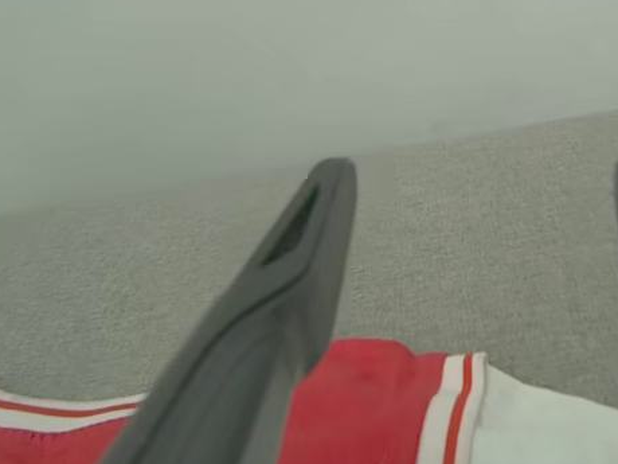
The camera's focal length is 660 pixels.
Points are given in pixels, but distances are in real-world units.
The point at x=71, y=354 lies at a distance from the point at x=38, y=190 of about 0.42m.
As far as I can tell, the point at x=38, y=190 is 0.72m from the camera.
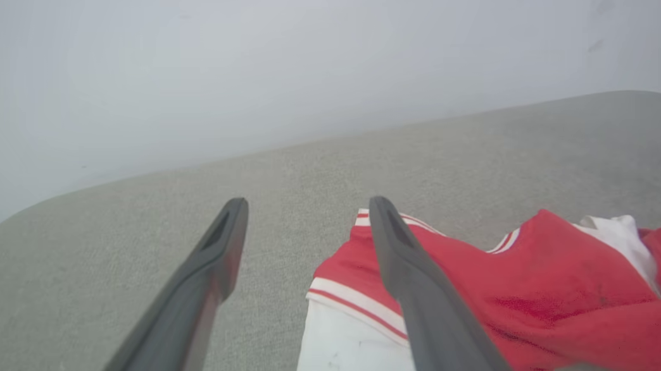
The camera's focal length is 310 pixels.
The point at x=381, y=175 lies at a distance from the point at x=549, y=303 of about 0.20m.
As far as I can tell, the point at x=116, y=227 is 0.32m from the camera.
